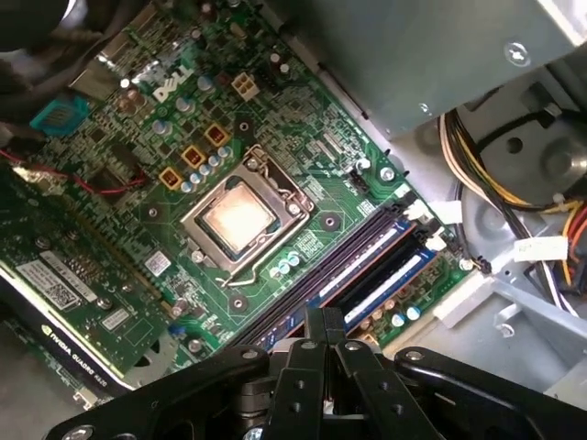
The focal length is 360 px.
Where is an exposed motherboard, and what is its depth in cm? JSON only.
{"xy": [229, 205], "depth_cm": 21.1}
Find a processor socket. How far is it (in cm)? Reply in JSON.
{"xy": [253, 211], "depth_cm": 21.1}
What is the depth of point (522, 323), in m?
0.238
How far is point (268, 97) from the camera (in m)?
0.208
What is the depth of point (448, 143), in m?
0.201
